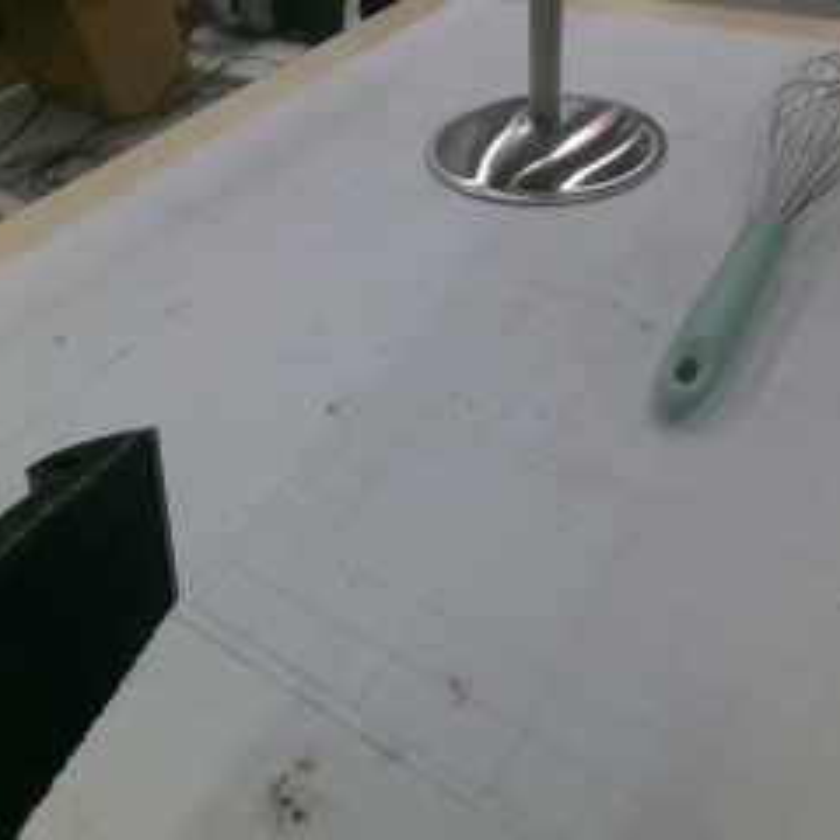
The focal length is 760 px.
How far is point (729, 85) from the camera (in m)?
0.527
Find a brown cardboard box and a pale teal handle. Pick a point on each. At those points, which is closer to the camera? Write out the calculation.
Brown cardboard box: pixel (99, 50), depth ≈ 195.0 cm
Pale teal handle: pixel (712, 327), depth ≈ 31.1 cm
Compare the depths: 31.1 < 195.0
Answer: pale teal handle
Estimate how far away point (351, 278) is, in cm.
39.3
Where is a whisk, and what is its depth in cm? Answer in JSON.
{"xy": [831, 99], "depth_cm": 50.1}
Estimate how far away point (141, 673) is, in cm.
24.3
